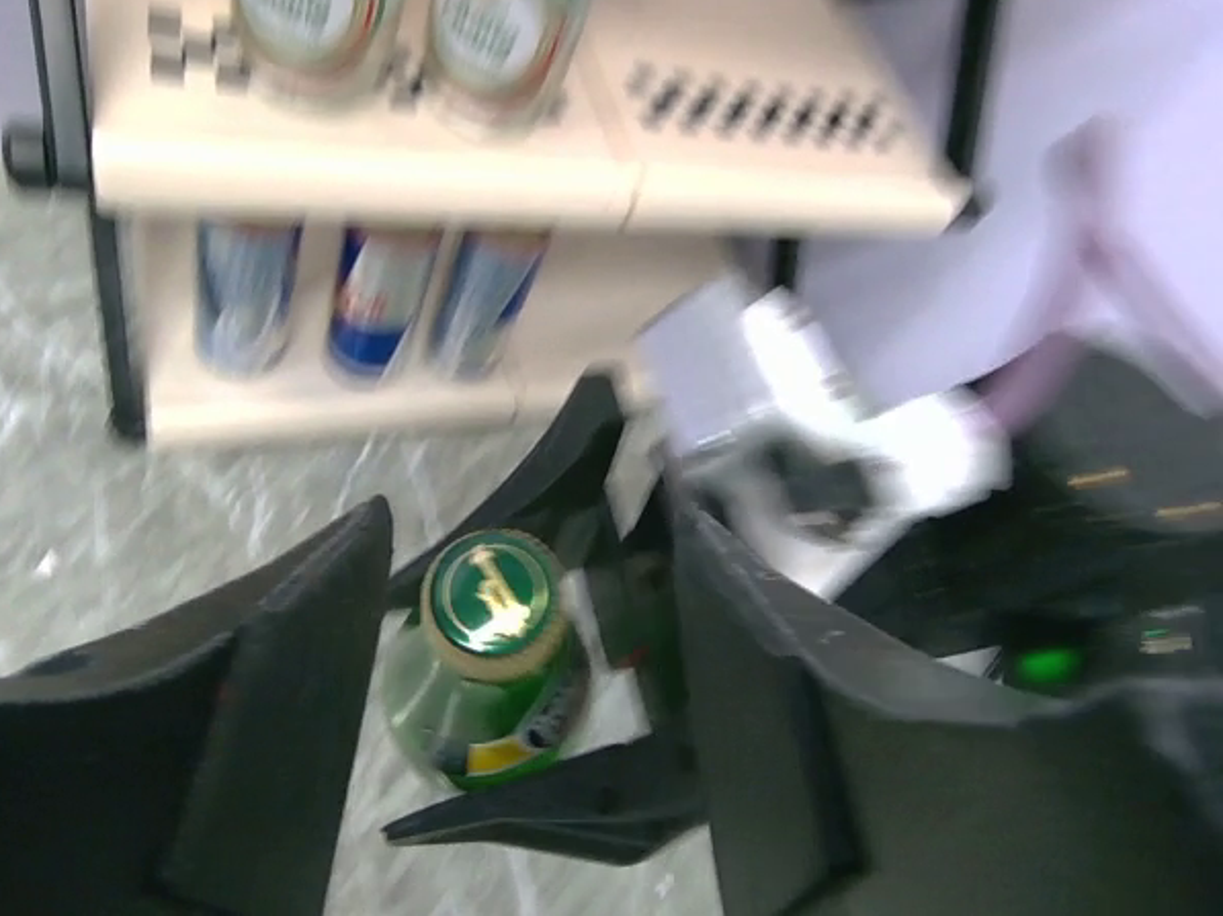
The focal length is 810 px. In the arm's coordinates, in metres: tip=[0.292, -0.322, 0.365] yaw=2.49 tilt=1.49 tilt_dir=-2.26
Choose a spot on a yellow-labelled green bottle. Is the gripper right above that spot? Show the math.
Yellow-labelled green bottle: pixel (488, 669)
Where the gripper would land: (445, 640)
Offset right in the image ≈ 0.009 m
Offset up in the image ≈ -0.008 m
Image right, in the arm's axes = (cos(yaw), sin(yaw)) = (cos(2.49), sin(2.49)) = (-0.795, 0.606)
Image up, in the arm's axes = (-sin(yaw), cos(yaw)) = (-0.606, -0.795)
Move = offset right × image right + offset up × image up = 0.009 × (-0.795, 0.606) + (-0.008) × (-0.606, -0.795) = (-0.002, 0.012) m
Goal = tip + move = (0.292, -0.322) + (-0.002, 0.012) = (0.290, -0.310) m
Distance to move = √((-0.002)² + 0.012²) = 0.012 m
Lined up (within 0.02 m)? 0.012 < 0.02, so yes
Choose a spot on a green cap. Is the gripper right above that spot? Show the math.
Green cap: pixel (492, 613)
Where the gripper would land: (445, 640)
Offset right in the image ≈ 0.007 m
Offset up in the image ≈ 0.002 m
Image right, in the arm's axes = (cos(yaw), sin(yaw)) = (cos(2.49), sin(2.49)) = (-0.795, 0.606)
Image up, in the arm's axes = (-sin(yaw), cos(yaw)) = (-0.606, -0.795)
Move = offset right × image right + offset up × image up = 0.007 × (-0.795, 0.606) + 0.002 × (-0.606, -0.795) = (-0.007, 0.003) m
Goal = tip + move = (0.292, -0.322) + (-0.007, 0.003) = (0.285, -0.319) m
Distance to move = √((-0.007)² + 0.003²) = 0.008 m
Lined up (within 0.02 m)? 0.008 < 0.02, so yes
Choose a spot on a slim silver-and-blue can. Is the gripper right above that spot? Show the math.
Slim silver-and-blue can: pixel (246, 259)
Where the gripper would land: (445, 640)
Offset right in the image ≈ -0.092 m
Offset up in the image ≈ 0.226 m
Image right, in the arm's axes = (cos(yaw), sin(yaw)) = (cos(2.49), sin(2.49)) = (-0.795, 0.606)
Image up, in the arm's axes = (-sin(yaw), cos(yaw)) = (-0.606, -0.795)
Move = offset right × image right + offset up × image up = -0.092 × (-0.795, 0.606) + 0.226 × (-0.606, -0.795) = (-0.064, -0.235) m
Goal = tip + move = (0.292, -0.322) + (-0.064, -0.235) = (0.228, -0.557) m
Distance to move = √((-0.064)² + (-0.235)²) = 0.244 m
Lined up (within 0.02 m)? 0.244 ≥ 0.02, so no
